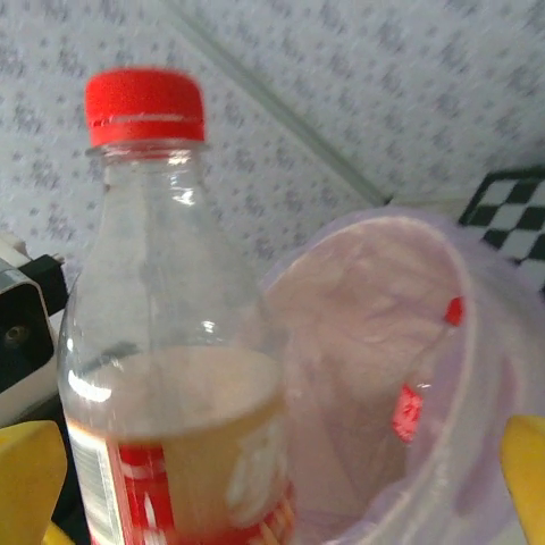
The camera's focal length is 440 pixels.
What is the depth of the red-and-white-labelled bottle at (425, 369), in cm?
39.0
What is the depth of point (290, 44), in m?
0.698
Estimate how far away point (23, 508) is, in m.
0.080
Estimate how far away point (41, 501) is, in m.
0.086
